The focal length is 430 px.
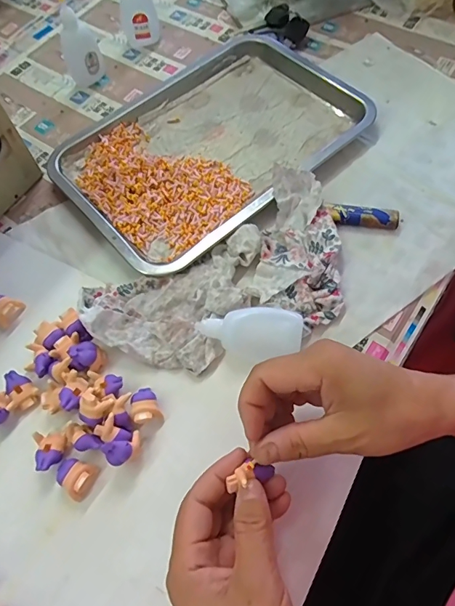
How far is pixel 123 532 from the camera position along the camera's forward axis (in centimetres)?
30.5

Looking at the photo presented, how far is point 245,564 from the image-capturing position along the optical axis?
233 millimetres

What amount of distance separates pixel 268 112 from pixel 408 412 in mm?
372

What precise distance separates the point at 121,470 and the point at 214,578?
4.50 inches

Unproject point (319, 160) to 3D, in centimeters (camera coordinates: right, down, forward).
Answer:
(9.2, -14.2, 42.7)

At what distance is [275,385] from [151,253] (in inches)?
8.09

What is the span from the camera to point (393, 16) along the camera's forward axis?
1.781 feet

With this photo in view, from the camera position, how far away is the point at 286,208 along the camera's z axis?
1.349 ft

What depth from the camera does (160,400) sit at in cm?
34.8

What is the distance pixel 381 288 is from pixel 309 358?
156 mm

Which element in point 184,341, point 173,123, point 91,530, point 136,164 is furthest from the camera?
point 173,123

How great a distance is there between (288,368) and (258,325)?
8.5 cm

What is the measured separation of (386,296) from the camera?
37.6 centimetres

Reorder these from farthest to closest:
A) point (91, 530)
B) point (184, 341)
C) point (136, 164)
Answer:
point (136, 164) > point (184, 341) > point (91, 530)

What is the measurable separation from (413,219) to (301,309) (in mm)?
150

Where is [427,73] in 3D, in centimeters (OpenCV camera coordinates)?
(23.2, -26.7, 49.8)

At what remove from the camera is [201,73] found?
0.51m

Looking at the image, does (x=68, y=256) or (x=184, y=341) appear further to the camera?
(x=68, y=256)

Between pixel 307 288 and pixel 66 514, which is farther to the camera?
pixel 307 288

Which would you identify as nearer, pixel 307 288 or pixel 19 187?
pixel 307 288

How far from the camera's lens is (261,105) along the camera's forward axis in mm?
494

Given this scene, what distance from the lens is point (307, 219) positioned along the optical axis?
0.40 metres

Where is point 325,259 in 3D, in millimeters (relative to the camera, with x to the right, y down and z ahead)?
(86, -38, 374)
